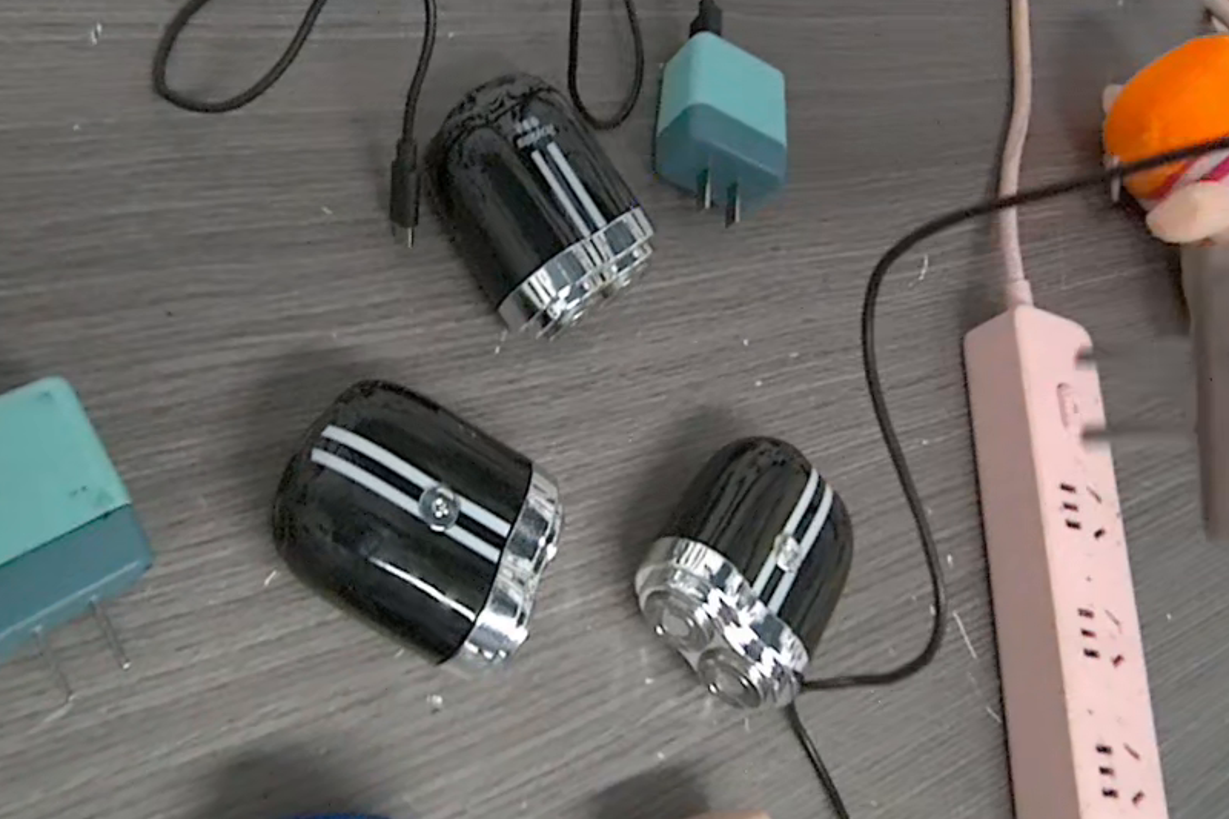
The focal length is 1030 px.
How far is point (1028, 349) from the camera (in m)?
0.389
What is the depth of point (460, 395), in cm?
30.3
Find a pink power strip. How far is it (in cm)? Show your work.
Position in the image: (1077, 704)
Opposite edges: (1004, 681), (1144, 660)
Size in the image = sqrt((1144 - 1004)^2 + (681 - 660)^2) = 142 px
True size: about 4.9 cm
Distance from the camera = focal length * true size / size in the image = 1030 * 4.9 / 142 = 35.5 cm
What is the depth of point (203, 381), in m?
0.269
